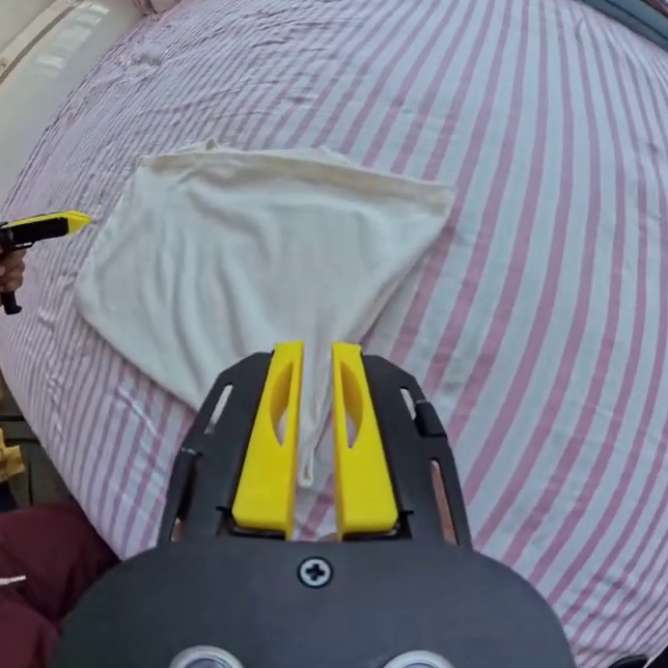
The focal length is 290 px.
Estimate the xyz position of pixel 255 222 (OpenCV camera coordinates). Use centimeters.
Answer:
(-11.2, -16.2, 39.5)

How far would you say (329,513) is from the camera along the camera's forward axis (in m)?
0.29

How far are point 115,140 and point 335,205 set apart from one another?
2.745 ft

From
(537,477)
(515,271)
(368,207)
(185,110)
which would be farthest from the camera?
(185,110)

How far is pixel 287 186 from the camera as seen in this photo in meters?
0.39

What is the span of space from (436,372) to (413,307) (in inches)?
2.96

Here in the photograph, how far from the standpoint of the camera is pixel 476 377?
28.2 centimetres

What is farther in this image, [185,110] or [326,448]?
[185,110]

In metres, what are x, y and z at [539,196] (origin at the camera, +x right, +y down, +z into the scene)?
(0.262, -0.175, 0.294)

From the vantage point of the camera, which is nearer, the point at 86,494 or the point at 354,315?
the point at 354,315

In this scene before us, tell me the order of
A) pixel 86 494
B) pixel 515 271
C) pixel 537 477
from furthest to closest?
pixel 86 494, pixel 515 271, pixel 537 477

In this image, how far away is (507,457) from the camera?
10.06 inches

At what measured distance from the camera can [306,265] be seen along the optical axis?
36.0 cm

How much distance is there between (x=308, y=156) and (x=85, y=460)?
693 millimetres

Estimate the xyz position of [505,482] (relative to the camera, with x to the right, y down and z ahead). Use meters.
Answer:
(0.182, 0.152, 0.250)

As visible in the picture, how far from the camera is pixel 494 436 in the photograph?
0.27 meters

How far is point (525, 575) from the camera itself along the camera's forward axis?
0.21 m

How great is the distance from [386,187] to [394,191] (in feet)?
0.04

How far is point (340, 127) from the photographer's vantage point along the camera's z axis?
0.39 meters

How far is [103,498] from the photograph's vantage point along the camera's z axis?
1.267 feet

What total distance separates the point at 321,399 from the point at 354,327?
0.291 ft

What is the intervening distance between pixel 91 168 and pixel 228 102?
1.825ft

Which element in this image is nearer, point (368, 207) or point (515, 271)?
point (515, 271)
